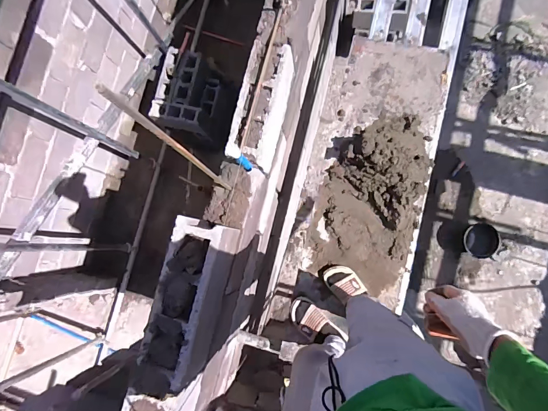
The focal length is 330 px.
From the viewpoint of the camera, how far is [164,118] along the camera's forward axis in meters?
2.229

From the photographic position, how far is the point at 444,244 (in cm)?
251.2

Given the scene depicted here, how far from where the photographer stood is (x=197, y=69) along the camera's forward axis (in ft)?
7.219

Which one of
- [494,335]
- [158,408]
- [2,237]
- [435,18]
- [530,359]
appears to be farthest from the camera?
[2,237]

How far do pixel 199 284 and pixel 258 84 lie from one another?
0.632 metres

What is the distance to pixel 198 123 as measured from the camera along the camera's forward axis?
87.09 inches

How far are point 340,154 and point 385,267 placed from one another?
1.547 ft

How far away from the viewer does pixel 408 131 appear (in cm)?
127.8

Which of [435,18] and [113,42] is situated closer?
[435,18]

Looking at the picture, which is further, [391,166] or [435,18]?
[435,18]

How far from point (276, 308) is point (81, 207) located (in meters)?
1.700

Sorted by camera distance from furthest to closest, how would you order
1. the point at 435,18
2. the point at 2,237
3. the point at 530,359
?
the point at 2,237, the point at 435,18, the point at 530,359

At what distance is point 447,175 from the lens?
253.8 cm

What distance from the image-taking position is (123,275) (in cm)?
266.8

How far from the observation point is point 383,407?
0.401 meters

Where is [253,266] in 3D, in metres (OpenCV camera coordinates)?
(-0.081, 0.247, 1.330)

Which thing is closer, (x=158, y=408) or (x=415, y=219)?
(x=158, y=408)

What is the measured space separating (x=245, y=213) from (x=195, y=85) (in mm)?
1555

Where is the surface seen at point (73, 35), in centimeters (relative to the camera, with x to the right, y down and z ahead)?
(-124.4, -105.2, 204.2)

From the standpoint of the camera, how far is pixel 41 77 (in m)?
1.913

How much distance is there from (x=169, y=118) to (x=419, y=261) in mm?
2113

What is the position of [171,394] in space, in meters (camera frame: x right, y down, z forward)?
(-0.239, 0.442, 0.767)

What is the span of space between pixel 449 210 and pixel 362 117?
1.606 meters
